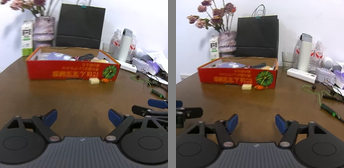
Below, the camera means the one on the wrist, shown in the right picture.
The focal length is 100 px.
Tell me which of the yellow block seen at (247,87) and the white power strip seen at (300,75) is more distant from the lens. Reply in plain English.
Farther: the white power strip

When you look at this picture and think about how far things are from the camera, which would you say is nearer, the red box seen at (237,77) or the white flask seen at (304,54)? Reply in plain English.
The red box, it seems.

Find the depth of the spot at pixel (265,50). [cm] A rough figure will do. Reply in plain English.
I'd say 52 centimetres.

